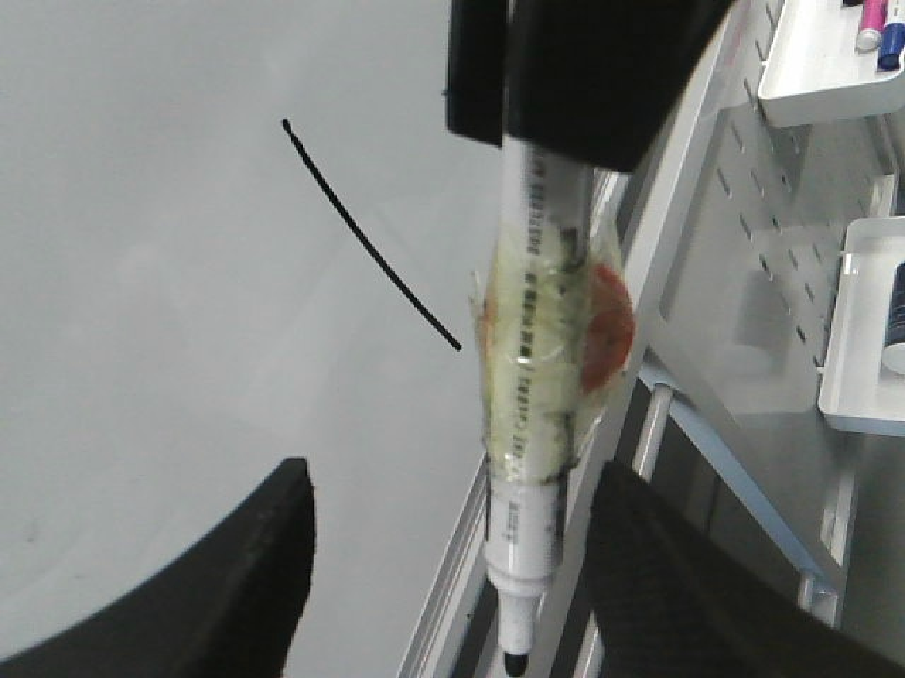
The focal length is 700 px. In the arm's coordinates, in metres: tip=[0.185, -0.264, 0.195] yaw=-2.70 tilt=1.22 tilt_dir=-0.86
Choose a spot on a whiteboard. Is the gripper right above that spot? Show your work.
Whiteboard: at (202, 331)
Where the gripper would land: (508, 552)
Error right in the image ≈ -0.062 m
Error up in the image ≈ 0.058 m
Image right, in the arm's axes = (cos(yaw), sin(yaw)) = (cos(-2.70), sin(-2.70)) = (-0.904, -0.427)
Image up, in the arm's axes = (-sin(yaw), cos(yaw)) = (0.427, -0.904)
Move = error right × image right + error up × image up = -0.062 × (-0.904, -0.427) + 0.058 × (0.427, -0.904) = (0.081, -0.026) m
Goal = tip + move = (0.185, -0.264) + (0.081, -0.026) = (0.266, -0.290) m
Distance to move = √(0.081² + (-0.026)²) = 0.085 m
Lined up (within 0.02 m)? 0.085 ≥ 0.02, so no
